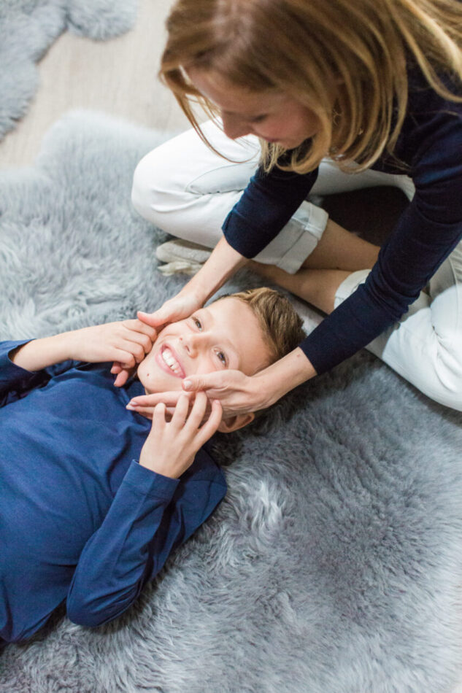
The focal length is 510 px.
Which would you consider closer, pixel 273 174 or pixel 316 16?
pixel 316 16

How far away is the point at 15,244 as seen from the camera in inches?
48.2

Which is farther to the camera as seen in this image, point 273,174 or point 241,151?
point 241,151

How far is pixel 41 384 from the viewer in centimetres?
104

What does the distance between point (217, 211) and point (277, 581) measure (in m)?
0.79

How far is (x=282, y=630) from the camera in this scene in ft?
3.13

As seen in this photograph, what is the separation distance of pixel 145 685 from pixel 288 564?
336mm

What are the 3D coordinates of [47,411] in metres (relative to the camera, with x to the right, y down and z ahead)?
(-0.34, 0.12, 0.93)

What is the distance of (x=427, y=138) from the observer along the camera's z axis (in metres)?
0.71

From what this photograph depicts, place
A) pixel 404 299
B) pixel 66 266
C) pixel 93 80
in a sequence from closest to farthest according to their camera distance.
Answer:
pixel 404 299 → pixel 66 266 → pixel 93 80

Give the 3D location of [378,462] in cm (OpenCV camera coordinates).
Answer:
(31, 25, 108)

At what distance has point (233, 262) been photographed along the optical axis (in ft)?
3.43

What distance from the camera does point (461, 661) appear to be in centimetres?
94

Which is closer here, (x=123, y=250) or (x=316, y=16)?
(x=316, y=16)

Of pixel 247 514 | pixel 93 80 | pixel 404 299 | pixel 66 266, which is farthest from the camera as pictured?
pixel 93 80

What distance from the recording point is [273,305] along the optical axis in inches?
40.3

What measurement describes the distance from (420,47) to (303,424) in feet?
2.42

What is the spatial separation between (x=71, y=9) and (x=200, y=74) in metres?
1.25

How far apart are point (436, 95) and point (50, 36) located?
51.0 inches

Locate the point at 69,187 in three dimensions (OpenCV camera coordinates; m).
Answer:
(-0.41, -0.41, 1.29)

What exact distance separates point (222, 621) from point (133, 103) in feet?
4.54

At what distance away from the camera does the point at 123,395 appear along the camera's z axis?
3.24ft

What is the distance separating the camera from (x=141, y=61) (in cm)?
154
